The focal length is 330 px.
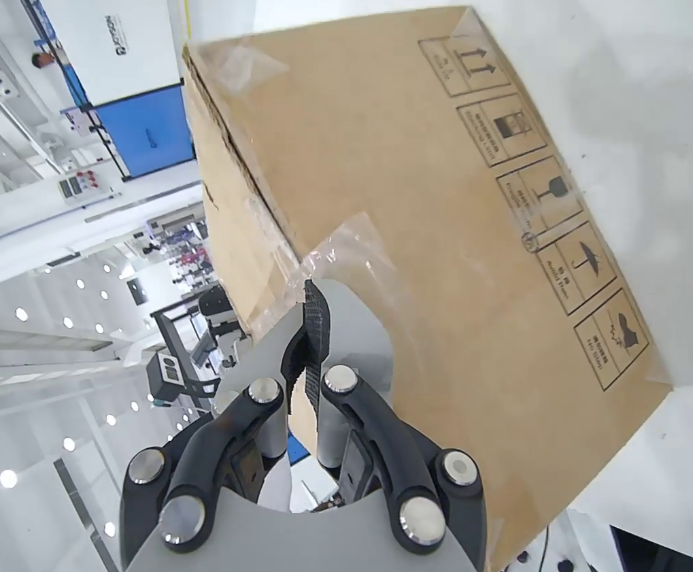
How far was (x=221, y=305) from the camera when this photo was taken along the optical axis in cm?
45.1

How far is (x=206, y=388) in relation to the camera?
1.609 feet

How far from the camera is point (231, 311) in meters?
0.456

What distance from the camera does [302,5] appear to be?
0.296 m
